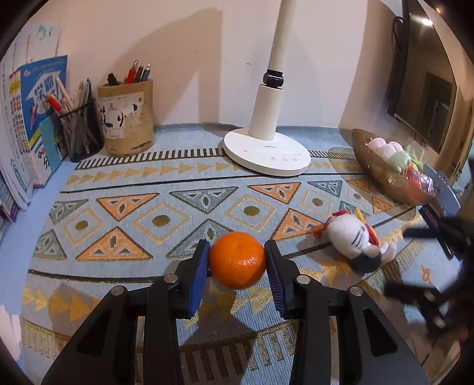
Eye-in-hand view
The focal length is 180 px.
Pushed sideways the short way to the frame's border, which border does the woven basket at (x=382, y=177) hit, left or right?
Right.
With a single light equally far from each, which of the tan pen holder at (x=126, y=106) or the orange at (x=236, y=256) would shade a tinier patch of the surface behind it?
The orange.
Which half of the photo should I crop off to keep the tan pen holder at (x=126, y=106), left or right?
Right.
